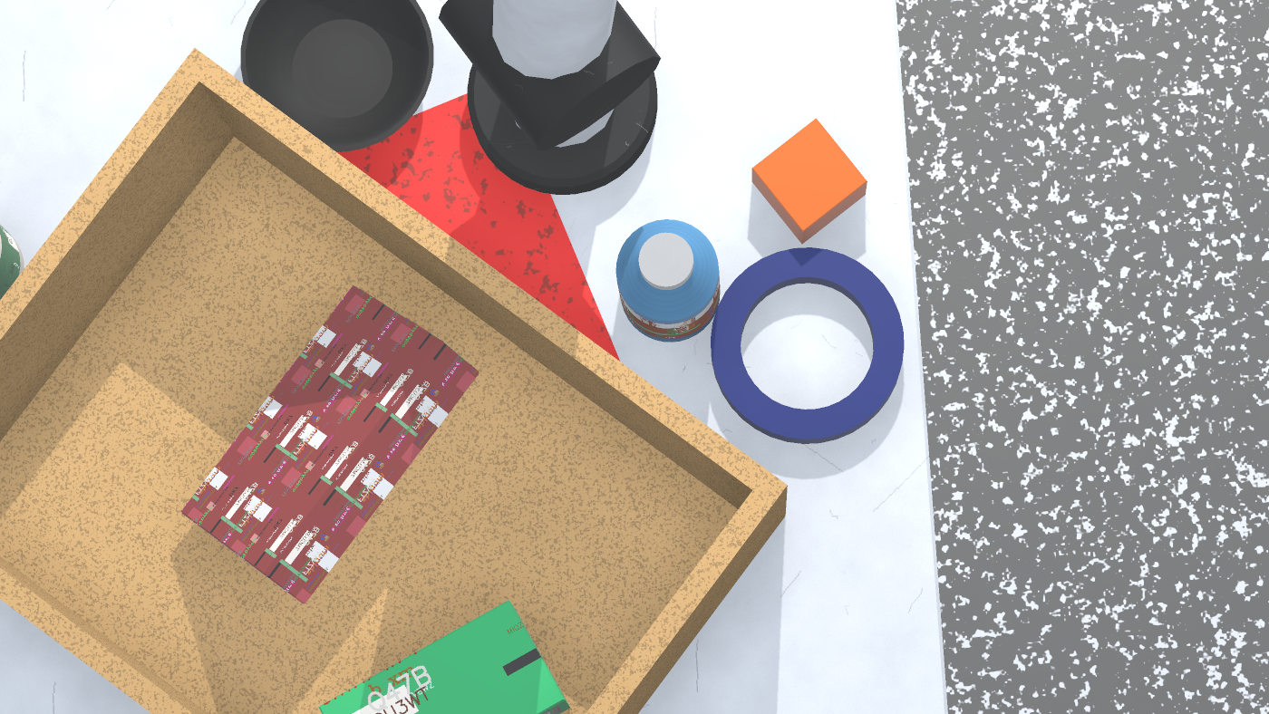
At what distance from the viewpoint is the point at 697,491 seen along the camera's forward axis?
2.598m

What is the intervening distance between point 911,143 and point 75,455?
85.8 centimetres

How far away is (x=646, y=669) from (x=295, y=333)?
0.334 m

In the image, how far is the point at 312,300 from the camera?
261.8 centimetres

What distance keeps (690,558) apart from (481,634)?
0.147 m

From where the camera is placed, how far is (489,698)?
2.506 meters

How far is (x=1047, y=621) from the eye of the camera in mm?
3213

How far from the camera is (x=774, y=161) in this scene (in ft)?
8.456

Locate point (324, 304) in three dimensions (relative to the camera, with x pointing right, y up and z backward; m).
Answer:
(-0.179, 0.030, -2.618)

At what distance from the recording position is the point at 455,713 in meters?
2.505

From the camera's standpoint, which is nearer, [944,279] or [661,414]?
[661,414]

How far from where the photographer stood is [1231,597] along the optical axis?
3212mm

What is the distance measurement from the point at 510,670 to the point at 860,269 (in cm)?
30.8

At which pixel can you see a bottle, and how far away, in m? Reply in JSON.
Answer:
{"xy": [668, 280], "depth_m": 2.490}

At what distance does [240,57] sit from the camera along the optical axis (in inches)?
102.37

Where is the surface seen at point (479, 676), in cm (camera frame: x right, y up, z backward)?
(-8.6, -17.6, -250.7)

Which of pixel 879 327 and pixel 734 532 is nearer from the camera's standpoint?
pixel 734 532

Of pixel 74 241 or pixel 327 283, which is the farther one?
pixel 327 283
